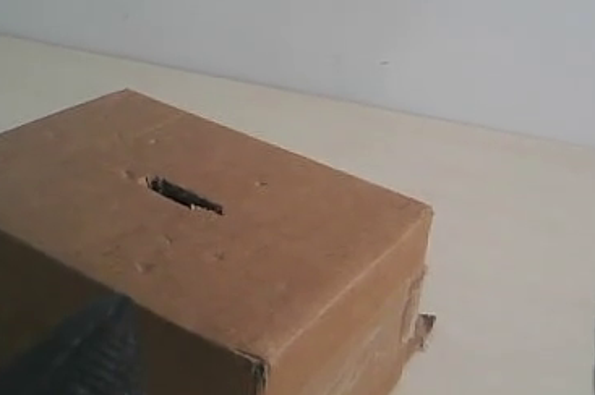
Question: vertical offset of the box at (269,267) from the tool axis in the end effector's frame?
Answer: 8.7 centimetres down

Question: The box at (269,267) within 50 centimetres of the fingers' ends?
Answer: yes

